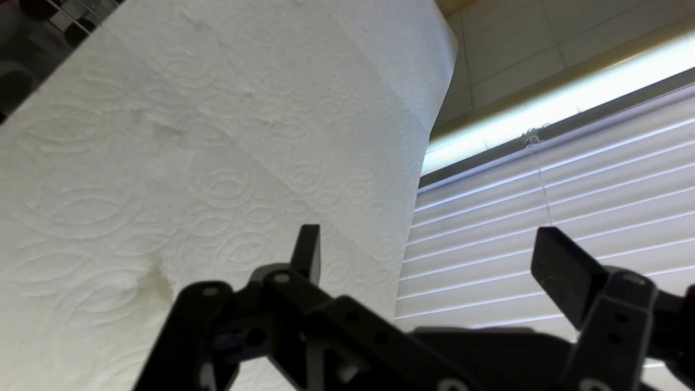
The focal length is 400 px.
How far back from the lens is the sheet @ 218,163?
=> 24.1 cm.
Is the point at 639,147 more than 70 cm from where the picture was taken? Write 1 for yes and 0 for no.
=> 0
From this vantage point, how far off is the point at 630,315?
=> 9.2 cm.
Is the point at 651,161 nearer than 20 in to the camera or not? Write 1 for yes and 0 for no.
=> 1
